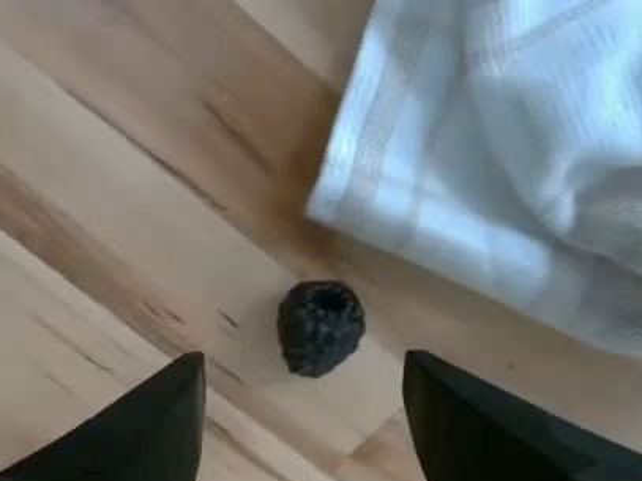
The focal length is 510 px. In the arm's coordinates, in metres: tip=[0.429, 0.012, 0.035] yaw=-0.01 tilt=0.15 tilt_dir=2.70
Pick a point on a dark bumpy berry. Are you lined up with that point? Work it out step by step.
Dark bumpy berry: at (319, 328)
Where the gripper would land: (315, 337)
Offset right in the picture ≈ 0.001 m
Offset up in the picture ≈ 0.002 m
Picture right, in the arm's axes = (cos(yaw), sin(yaw)) = (cos(-0.01), sin(-0.01)) = (1.000, -0.010)
Picture up, in the arm's axes = (-sin(yaw), cos(yaw)) = (0.010, 1.000)
Move = offset right × picture right + offset up × picture up = 0.001 × (1.000, -0.010) + 0.002 × (0.010, 1.000) = (0.001, 0.002) m
New position = tip + move = (0.429, 0.012) + (0.001, 0.002) = (0.430, 0.014) m
Distance to move = √(0.001² + 0.002²) = 0.002 m
Lined up (within 0.02 m)? 0.002 < 0.02, so yes
